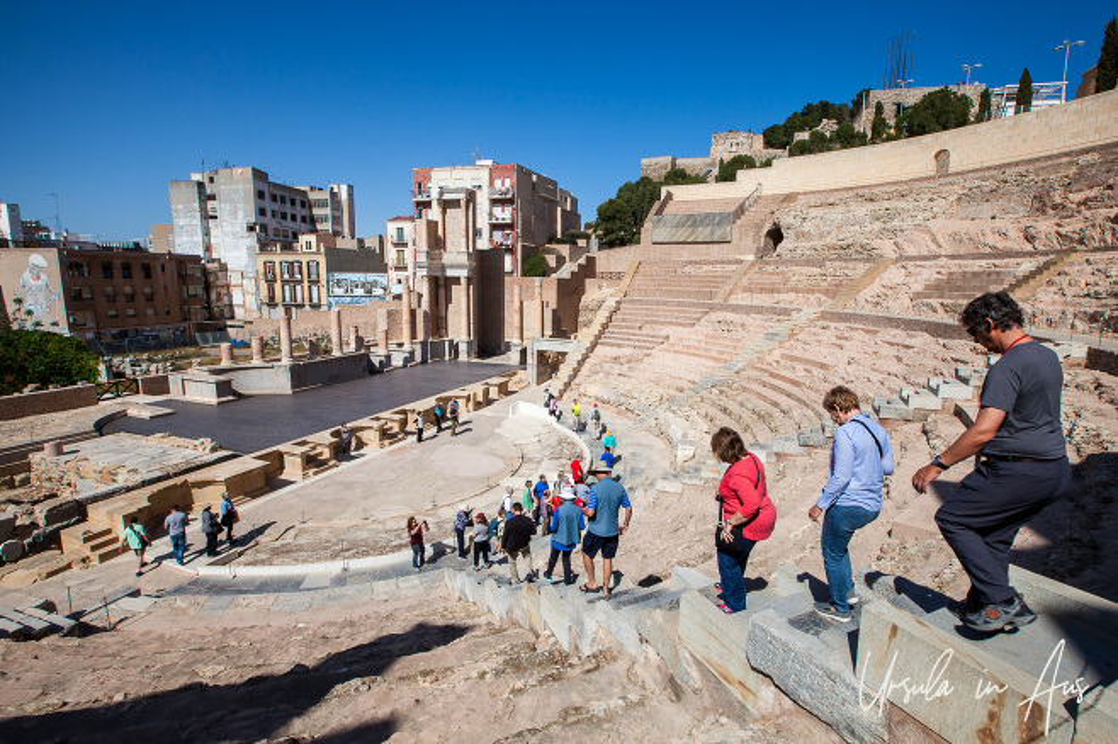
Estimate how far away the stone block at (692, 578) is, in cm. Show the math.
Endpoints: (670, 583), (714, 582)
Actual size ≈ 36.5 cm
Apparent size = √((714 - 670)² + (583 - 582)²) = 44 px
Focal length ≈ 570 px
Distance from the camera = focal length × actual size / apparent size = 570 × 36.5 / 44 = 472.8 cm
